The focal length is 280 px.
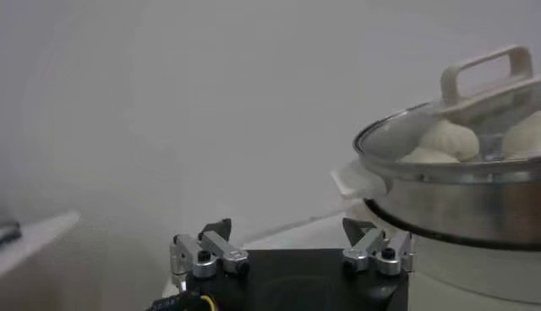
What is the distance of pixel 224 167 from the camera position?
620mm

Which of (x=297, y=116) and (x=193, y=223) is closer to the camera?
(x=297, y=116)

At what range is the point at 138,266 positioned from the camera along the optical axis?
663mm

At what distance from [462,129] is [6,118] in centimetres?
83.6

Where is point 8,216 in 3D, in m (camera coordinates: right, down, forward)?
(-0.591, 0.130, 0.614)

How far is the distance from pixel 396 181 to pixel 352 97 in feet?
1.232

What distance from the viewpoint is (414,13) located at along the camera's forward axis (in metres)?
0.565

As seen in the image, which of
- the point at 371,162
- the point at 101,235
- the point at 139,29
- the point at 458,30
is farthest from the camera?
the point at 101,235

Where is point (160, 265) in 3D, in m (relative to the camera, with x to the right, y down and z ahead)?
(-0.273, 0.260, 0.667)

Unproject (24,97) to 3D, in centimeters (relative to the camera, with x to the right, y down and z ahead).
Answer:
(-50.7, -12.3, 56.0)

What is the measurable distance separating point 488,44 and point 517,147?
404 millimetres

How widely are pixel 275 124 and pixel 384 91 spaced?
24.8cm

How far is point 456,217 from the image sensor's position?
0.739 ft

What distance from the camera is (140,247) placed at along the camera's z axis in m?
0.652

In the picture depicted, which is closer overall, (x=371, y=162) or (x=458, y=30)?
(x=371, y=162)

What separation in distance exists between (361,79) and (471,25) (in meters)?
0.255

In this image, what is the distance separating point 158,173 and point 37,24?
0.363m

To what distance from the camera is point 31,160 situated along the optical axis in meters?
0.589

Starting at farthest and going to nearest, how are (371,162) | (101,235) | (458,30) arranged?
(101,235) > (458,30) > (371,162)

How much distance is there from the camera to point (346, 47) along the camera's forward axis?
57.4 cm

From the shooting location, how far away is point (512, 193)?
19.5cm

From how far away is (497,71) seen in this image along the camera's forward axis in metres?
0.609

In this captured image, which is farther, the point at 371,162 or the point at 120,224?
the point at 120,224
